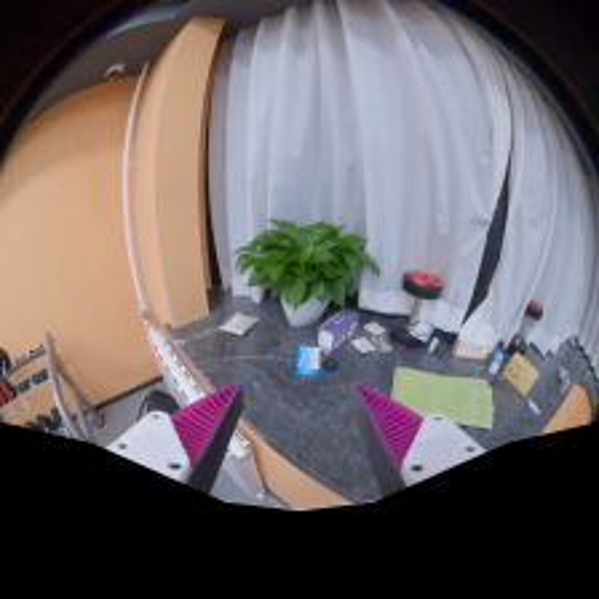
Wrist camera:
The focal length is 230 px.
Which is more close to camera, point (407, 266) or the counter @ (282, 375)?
counter @ (282, 375)
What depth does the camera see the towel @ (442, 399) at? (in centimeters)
55.3
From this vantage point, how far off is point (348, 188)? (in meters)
0.776
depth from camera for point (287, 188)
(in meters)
0.843
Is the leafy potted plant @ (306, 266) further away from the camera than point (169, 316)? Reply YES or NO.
NO
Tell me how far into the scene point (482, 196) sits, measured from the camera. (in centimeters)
52.3
